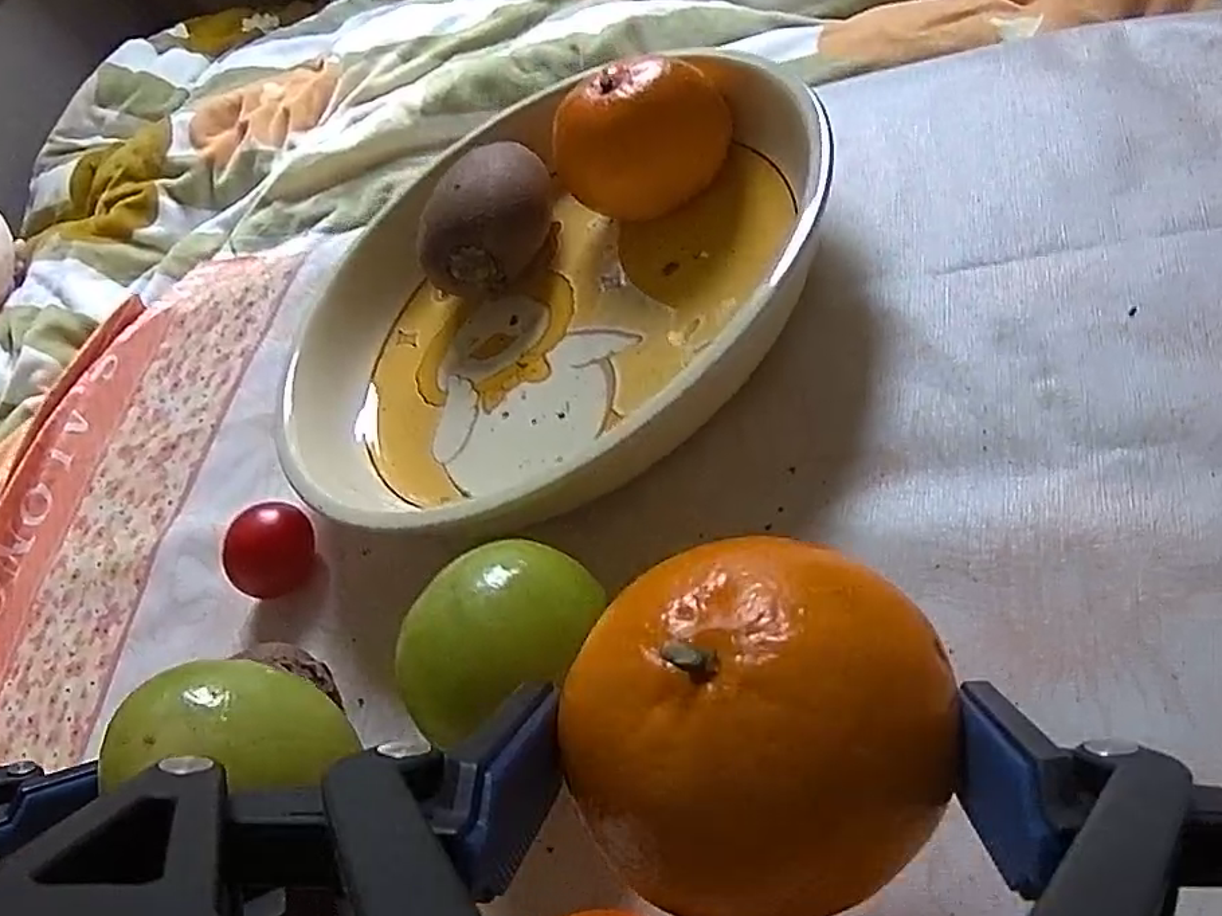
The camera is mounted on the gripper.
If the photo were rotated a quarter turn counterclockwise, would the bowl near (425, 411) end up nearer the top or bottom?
bottom
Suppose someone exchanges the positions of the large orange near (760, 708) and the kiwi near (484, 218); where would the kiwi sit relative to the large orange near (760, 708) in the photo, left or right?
right
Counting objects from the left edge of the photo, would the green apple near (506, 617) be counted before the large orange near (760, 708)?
yes
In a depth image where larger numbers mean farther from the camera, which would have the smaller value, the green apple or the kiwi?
the green apple
